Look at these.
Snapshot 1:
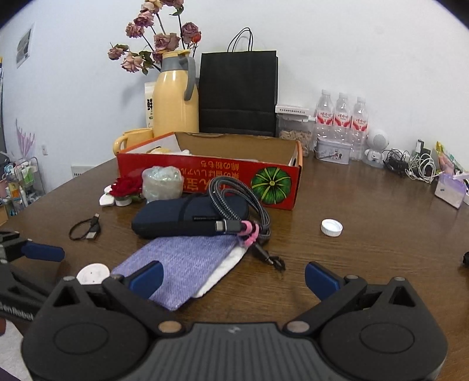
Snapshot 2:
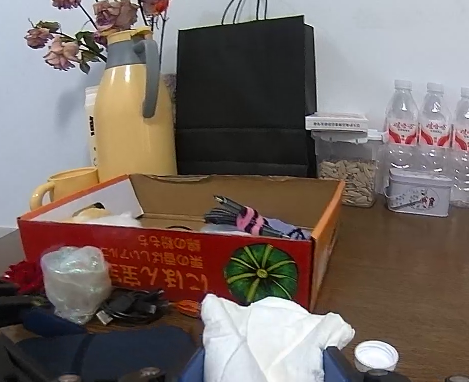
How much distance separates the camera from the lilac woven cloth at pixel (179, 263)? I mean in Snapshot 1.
19.5 centimeters from the camera.

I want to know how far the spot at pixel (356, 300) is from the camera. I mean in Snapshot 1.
7.4 centimeters, roughly.

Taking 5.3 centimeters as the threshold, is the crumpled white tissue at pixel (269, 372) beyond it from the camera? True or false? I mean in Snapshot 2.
True.

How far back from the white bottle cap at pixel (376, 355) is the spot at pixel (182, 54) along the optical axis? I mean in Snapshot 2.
by 47.1 centimeters

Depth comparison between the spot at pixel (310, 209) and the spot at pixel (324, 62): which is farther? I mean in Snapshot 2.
The spot at pixel (324, 62), by depth.

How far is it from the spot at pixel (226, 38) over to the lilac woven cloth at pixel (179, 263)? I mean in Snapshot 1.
approx 79.2 centimeters

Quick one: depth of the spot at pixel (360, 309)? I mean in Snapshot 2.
Close to 29.1 centimeters.

